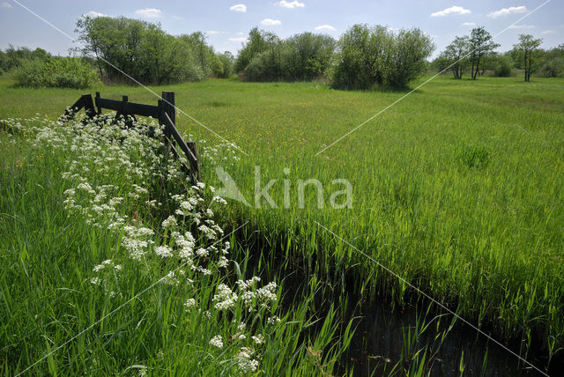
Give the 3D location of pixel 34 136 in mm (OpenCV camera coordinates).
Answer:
(-4976, -1056, 6273)

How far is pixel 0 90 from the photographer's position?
1053cm

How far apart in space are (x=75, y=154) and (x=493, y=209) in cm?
665

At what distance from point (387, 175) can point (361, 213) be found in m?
1.80

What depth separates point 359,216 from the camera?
14.3 ft

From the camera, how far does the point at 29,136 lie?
6078 millimetres

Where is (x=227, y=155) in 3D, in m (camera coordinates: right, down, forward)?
(-1.11, -0.68, 6.39)

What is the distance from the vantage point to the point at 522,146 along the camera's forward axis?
25.7 ft

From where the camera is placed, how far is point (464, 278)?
314 cm

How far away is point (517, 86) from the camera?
23.4 metres

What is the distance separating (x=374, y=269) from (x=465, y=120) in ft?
35.6

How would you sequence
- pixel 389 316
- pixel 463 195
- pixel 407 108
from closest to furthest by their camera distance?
pixel 389 316, pixel 463 195, pixel 407 108

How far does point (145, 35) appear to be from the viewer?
2252cm

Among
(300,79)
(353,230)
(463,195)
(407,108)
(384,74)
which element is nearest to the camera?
(353,230)

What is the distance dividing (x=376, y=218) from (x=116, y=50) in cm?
2115

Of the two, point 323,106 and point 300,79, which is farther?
point 300,79

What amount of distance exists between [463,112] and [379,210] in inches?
470

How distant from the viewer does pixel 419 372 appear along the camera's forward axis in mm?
2059

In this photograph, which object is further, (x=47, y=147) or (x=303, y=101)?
(x=303, y=101)

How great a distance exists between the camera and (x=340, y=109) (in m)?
14.9

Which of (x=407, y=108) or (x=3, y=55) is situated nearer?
(x=3, y=55)

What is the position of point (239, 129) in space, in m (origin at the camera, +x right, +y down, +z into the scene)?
(-1.29, -1.77, 9.39)

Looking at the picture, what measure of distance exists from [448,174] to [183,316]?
5.39m
